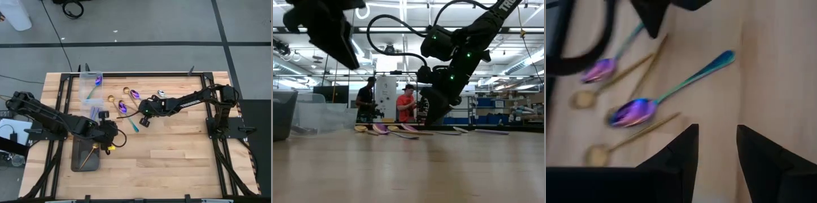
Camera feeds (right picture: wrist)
How far do the arm's fingertips sit from the purple spoon @ x=663, y=96? Report lengths in inches. -> 7.5in
